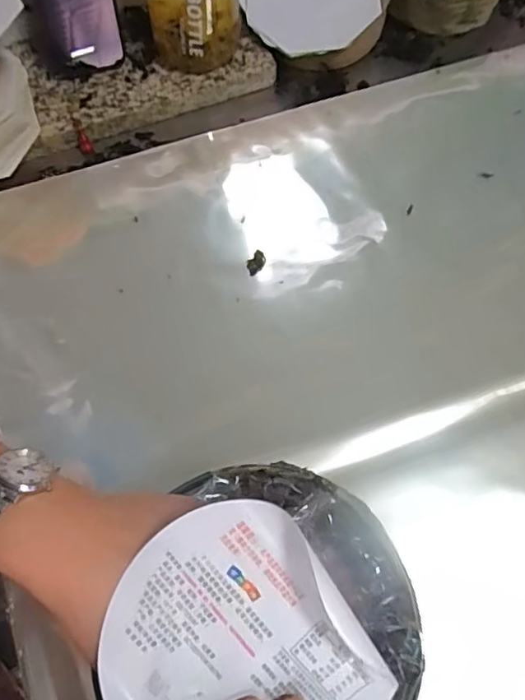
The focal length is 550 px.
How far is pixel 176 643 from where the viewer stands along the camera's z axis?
0.885 ft

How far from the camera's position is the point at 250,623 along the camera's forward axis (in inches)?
10.94

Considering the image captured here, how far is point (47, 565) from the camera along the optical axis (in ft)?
0.874

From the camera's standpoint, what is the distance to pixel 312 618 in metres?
0.282

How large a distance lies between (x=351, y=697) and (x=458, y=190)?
1.469ft

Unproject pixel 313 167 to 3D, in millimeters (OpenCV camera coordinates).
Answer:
(49, -175, 542)

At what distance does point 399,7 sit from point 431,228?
27.4 centimetres

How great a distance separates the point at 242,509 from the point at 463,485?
0.254m

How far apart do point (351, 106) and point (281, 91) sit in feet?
0.266

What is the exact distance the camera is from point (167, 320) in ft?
1.694

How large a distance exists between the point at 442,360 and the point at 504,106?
276 mm

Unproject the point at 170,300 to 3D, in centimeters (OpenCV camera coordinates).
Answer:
(-8.5, -4.5, 50.9)

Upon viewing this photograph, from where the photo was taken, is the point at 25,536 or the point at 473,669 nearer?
the point at 25,536

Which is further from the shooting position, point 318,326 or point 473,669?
point 318,326

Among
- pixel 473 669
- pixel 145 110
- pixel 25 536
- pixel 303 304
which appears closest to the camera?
pixel 25 536

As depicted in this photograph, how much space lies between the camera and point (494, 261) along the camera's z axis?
53.5 centimetres

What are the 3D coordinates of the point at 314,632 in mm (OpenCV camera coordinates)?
(27, 147, 282)

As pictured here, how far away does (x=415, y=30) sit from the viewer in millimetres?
634

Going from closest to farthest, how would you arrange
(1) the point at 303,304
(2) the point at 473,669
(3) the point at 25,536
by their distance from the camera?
(3) the point at 25,536 < (2) the point at 473,669 < (1) the point at 303,304

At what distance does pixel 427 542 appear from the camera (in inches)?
17.73

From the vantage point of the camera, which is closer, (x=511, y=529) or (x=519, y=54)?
(x=511, y=529)

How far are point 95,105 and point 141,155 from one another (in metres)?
0.072

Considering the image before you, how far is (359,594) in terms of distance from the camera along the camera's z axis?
0.313 meters
